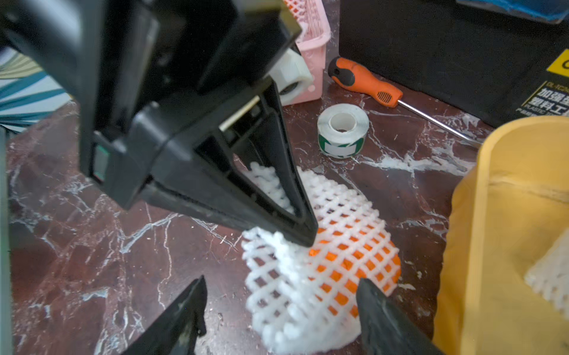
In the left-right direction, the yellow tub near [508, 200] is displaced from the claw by 19.9 cm right.
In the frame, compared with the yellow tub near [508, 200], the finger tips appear lower.
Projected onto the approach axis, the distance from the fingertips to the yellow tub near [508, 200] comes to 8.6 cm.
